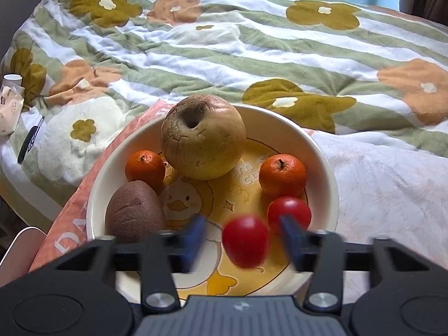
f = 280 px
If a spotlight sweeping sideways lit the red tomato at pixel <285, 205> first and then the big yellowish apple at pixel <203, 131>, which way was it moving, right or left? Left.
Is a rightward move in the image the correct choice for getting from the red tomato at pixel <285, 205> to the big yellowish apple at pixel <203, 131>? No.
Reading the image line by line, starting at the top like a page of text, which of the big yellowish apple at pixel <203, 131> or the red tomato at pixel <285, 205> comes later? The red tomato.
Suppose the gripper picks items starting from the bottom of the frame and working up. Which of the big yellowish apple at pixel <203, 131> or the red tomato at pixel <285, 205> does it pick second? The big yellowish apple.
